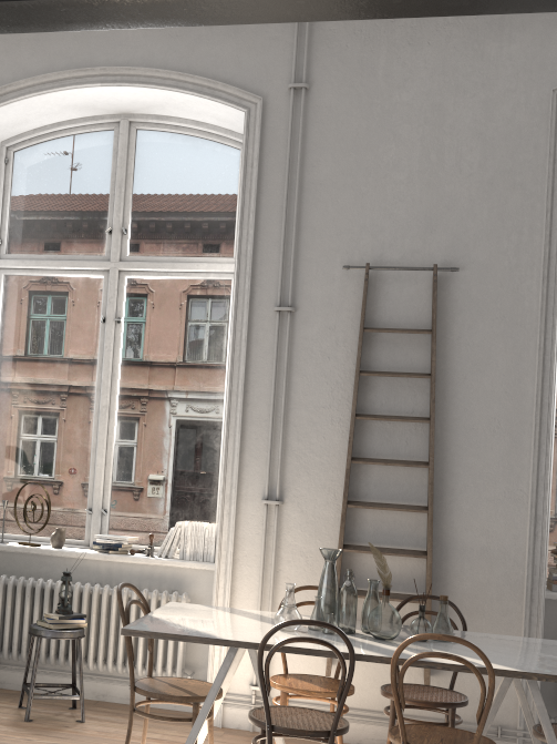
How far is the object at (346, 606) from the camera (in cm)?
468.9
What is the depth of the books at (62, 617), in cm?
591.7
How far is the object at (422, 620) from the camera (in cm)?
459.9
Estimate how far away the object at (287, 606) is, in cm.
462.5
